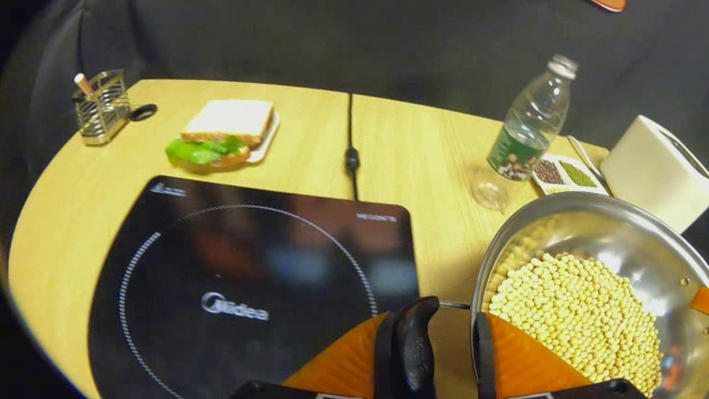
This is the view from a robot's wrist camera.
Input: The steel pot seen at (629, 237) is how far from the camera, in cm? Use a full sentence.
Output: Looking through the camera, the steel pot seen at (629, 237) is about 19.5cm away.
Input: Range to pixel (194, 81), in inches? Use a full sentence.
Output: Measured from the camera, pixel (194, 81) is 20.7in away.
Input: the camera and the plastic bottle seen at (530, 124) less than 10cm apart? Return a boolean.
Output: false
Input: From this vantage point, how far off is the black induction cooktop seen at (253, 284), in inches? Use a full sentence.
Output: The black induction cooktop seen at (253, 284) appears at a camera distance of 8.5in.
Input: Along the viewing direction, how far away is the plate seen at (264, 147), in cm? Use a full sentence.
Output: The plate seen at (264, 147) appears at a camera distance of 39.6cm.
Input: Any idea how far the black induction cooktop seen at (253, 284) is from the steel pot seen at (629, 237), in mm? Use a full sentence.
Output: The real-world distance between the black induction cooktop seen at (253, 284) and the steel pot seen at (629, 237) is approximately 338mm.
